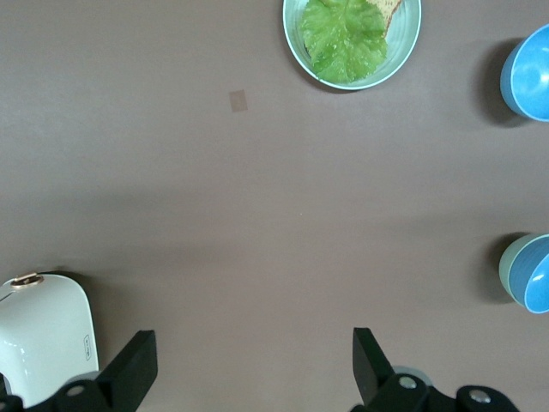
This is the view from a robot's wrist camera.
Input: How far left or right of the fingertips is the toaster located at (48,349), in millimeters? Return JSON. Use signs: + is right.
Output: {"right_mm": -282}
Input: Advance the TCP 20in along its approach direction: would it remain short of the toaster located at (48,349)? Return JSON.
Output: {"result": false}
